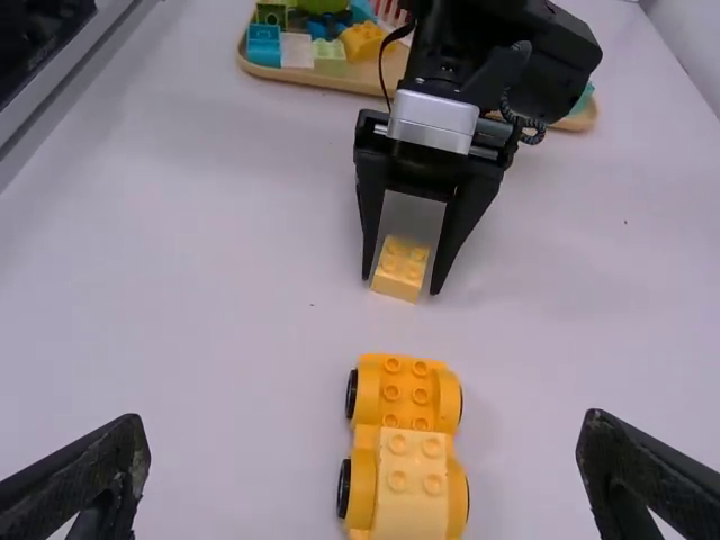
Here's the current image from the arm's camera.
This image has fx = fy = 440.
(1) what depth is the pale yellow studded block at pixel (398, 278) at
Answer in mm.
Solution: Around 285 mm.
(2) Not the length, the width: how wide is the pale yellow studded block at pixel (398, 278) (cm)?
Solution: Around 3.1 cm.
